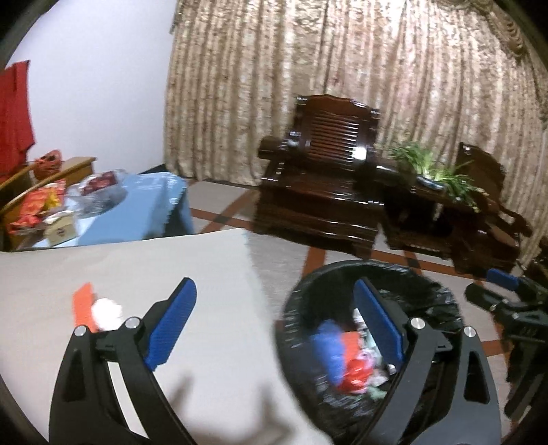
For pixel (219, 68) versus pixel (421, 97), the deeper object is pixel (219, 68).
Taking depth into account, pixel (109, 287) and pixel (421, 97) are 227.1 cm apart.
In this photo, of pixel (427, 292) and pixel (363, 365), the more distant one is pixel (427, 292).
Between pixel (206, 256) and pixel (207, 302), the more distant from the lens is pixel (206, 256).
